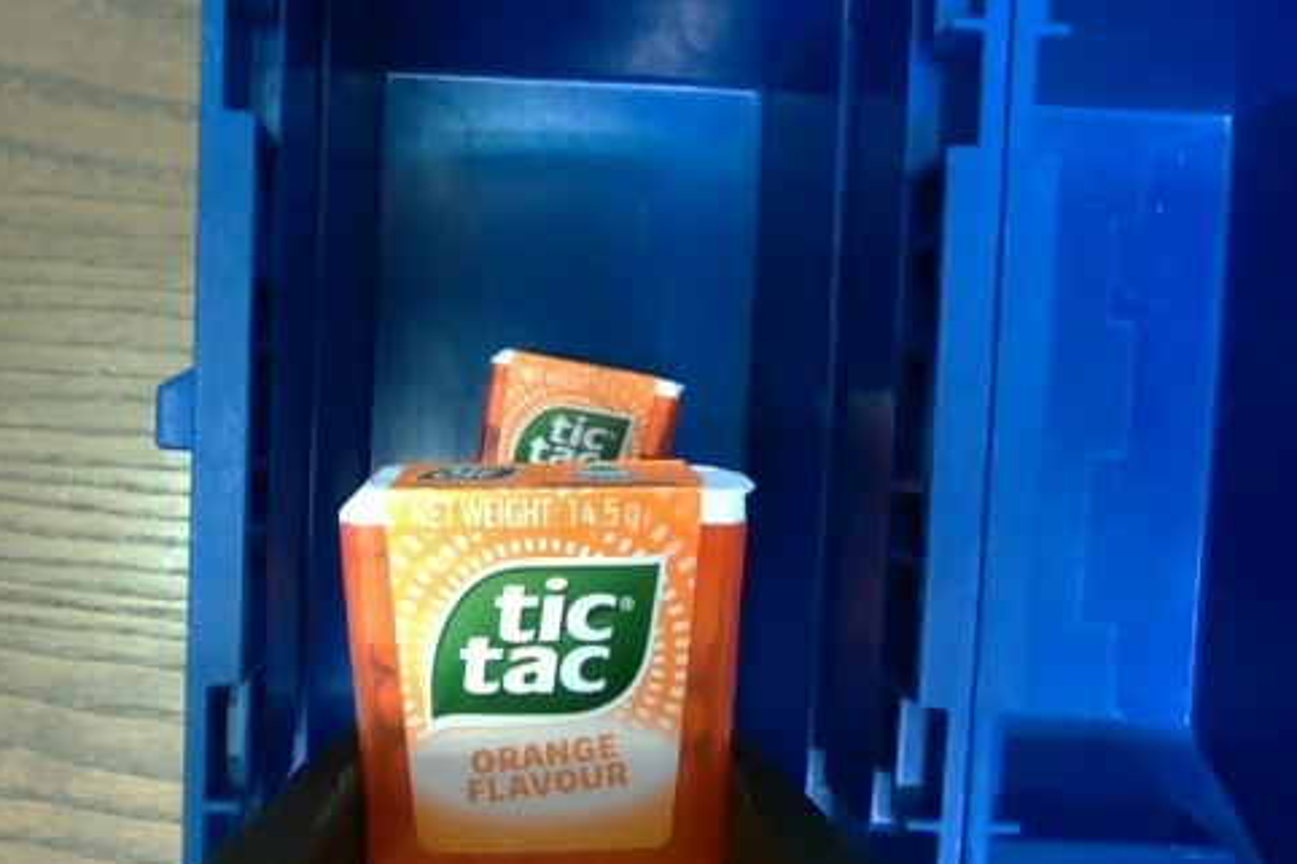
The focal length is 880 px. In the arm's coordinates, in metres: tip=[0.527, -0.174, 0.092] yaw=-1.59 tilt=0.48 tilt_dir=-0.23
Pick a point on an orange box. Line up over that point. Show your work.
Orange box: pixel (547, 690)
Going straight down, the gripper lands at: (530, 785)
Gap right in the image ≈ 0.001 m
Gap up in the image ≈ 0.015 m
Image right, in the arm's axes = (cos(yaw), sin(yaw)) = (cos(-1.59), sin(-1.59)) = (-0.019, -1.000)
Image up, in the arm's axes = (-sin(yaw), cos(yaw)) = (1.000, -0.019)
Move = gap right × image right + gap up × image up = 0.001 × (-0.019, -1.000) + 0.015 × (1.000, -0.019) = (0.015, -0.001) m
Goal = tip + move = (0.527, -0.174) + (0.015, -0.001) = (0.542, -0.175) m
Length of the move = √(0.015² + (-0.001)²) = 0.015 m
Lined up before the move (within 0.02 m)? 0.015 < 0.02, so yes
